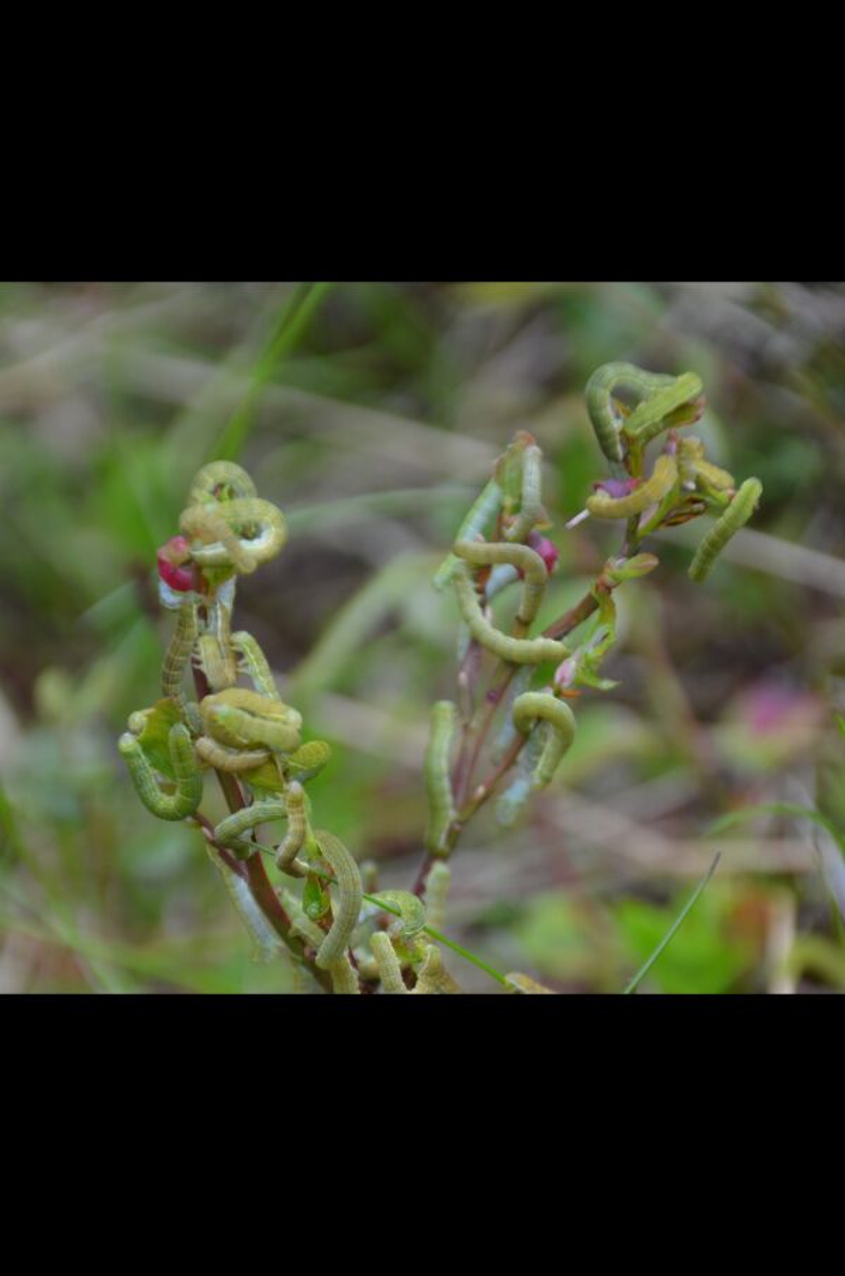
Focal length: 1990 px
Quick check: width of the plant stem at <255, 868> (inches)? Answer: Roughly 0.1 inches.
